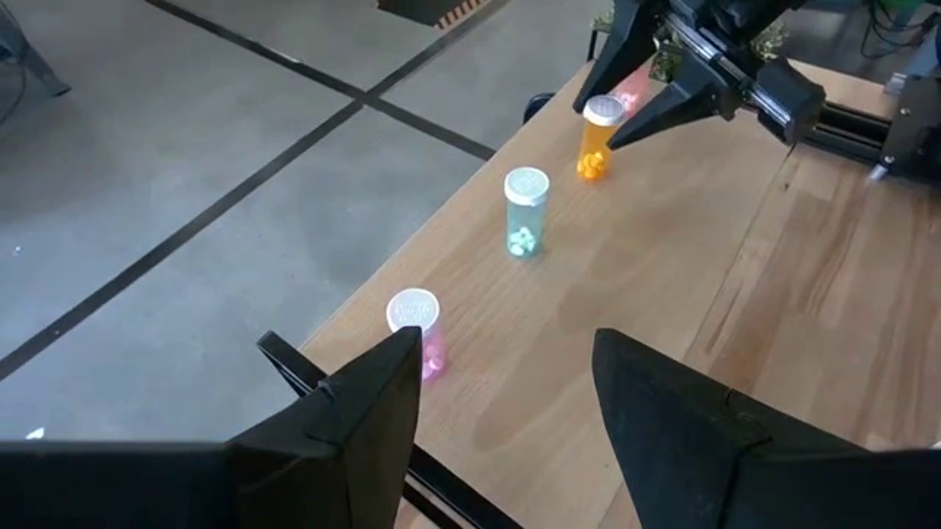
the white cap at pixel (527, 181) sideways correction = right by 0.8 inches
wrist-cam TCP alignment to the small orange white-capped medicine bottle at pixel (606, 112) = right by 3.2 inches, then up by 1.8 inches
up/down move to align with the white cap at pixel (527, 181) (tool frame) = up by 0.3 inches
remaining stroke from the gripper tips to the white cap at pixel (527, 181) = 7.6 inches
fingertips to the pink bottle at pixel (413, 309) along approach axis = 4.6 inches
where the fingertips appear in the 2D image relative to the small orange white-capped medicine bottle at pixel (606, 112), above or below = below
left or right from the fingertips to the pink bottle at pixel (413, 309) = left
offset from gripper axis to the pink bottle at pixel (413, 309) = left by 1.6 inches, then down by 1.7 inches
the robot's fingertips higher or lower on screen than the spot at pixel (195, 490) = higher
